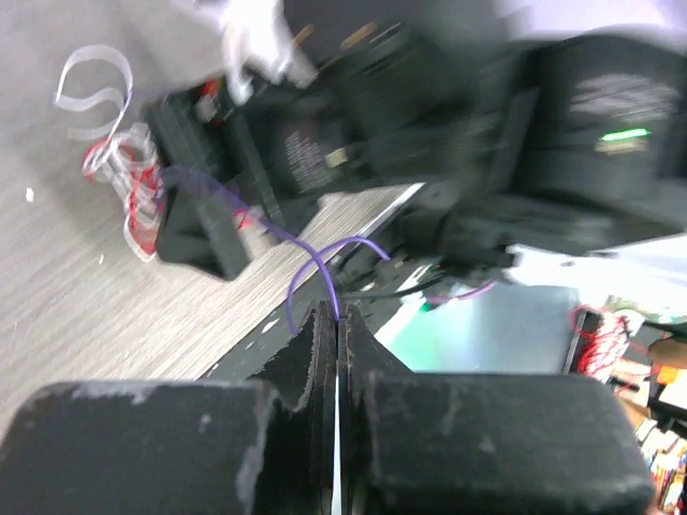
Give the depth of the spot at pixel (252, 67) relative to the camera. Reply in plain English.
=> Its depth is about 21.7 cm.
Give the depth of the spot at pixel (534, 63) relative to the camera. Reply in plain English.
=> Its depth is about 17.3 cm.
Give the depth of the spot at pixel (171, 232) relative to the camera. Reply in plain English.
=> Its depth is about 25.3 cm.
Give the depth of the spot at pixel (268, 209) relative to the camera. Reply in plain English.
=> Its depth is about 23.2 cm.
Give the depth of the spot at pixel (32, 288) relative to the camera. Reply in plain English.
=> Its depth is about 29.3 cm.
Give the depth of the spot at pixel (120, 444) relative to the camera. Reply in plain English.
=> Its depth is about 3.1 cm.
Depth estimate for the spot at pixel (396, 387), please. Reply in plain English.
=> About 3.4 cm.
Find the distance between the spot at pixel (171, 232) and the spot at pixel (32, 288). Reply in plain English.
=> ~12.7 cm
